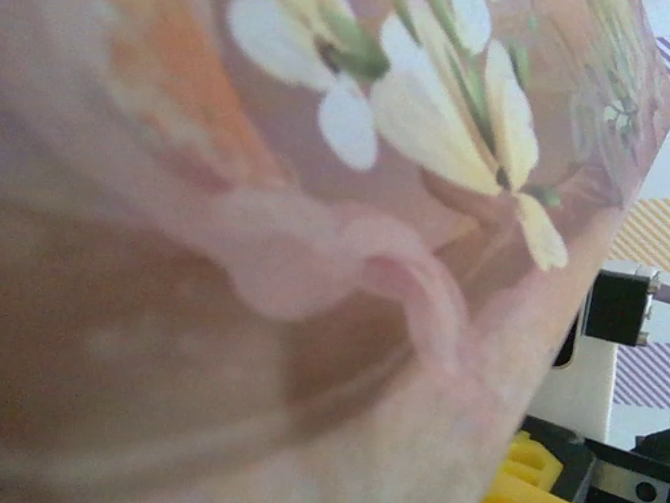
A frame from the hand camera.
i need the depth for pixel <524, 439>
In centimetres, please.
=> approximately 15.4 cm
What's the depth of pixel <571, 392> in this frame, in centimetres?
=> approximately 17.3 cm
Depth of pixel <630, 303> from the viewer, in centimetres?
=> approximately 16.2 cm
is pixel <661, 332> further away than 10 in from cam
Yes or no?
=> yes
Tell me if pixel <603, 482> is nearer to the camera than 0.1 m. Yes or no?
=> no
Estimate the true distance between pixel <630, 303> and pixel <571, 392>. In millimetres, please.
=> approximately 37 mm
